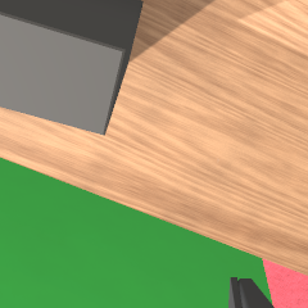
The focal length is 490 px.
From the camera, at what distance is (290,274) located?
1.183 m

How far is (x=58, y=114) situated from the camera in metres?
0.186

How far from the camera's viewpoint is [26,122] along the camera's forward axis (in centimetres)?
29.7

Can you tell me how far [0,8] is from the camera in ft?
0.575

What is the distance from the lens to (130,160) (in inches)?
12.00
